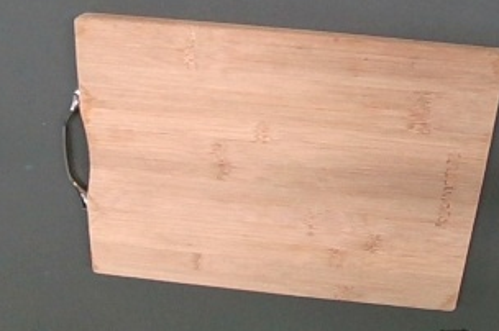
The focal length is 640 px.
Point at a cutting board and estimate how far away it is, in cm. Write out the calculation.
Pixel: (268, 159)
Opposite edges: (87, 143), (481, 180)
Apparent size = √((481 - 87)² + (180 - 143)²) = 396 px
Real size ≈ 32.5 cm
Depth = focal length · real size / apparent size = 640 · 32.5 / 396 = 52.5 cm
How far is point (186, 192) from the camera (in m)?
0.540
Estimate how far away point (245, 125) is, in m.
0.510
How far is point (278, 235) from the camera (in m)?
0.548
